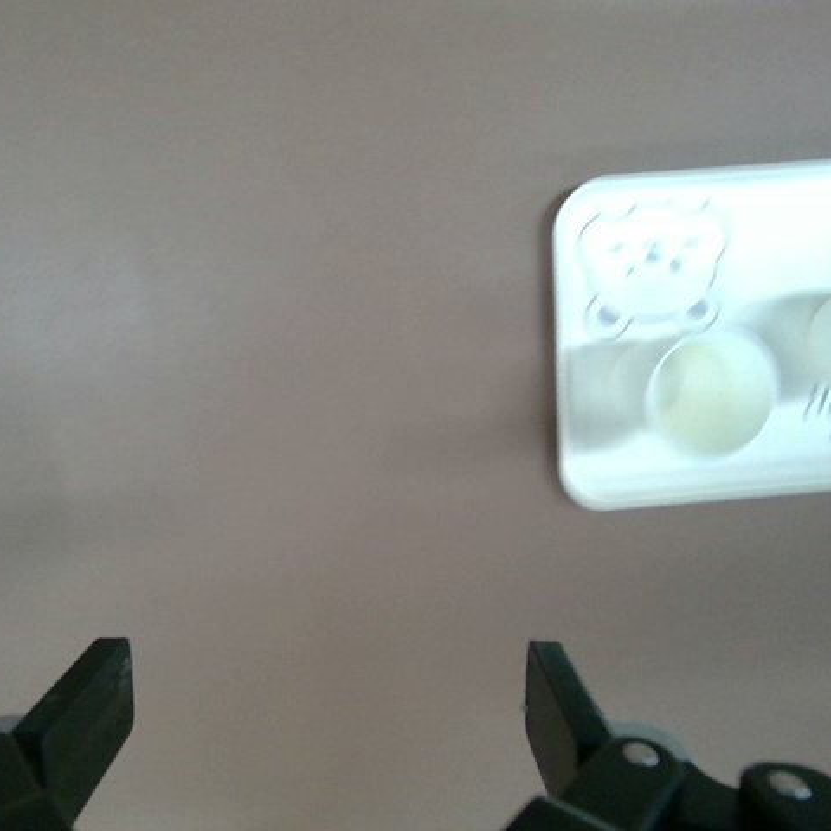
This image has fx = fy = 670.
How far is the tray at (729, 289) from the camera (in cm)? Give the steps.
Real size ≈ 22.7 cm
Edge pixels: (728, 169), (752, 495)
Size in the image = sqrt((752 - 728)^2 + (495 - 169)^2) = 327 px
Depth = focal length * real size / size in the image = 670 * 22.7 / 327 = 46.5 cm
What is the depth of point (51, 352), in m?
0.452
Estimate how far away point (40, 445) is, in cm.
46.3
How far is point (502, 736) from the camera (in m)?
0.510
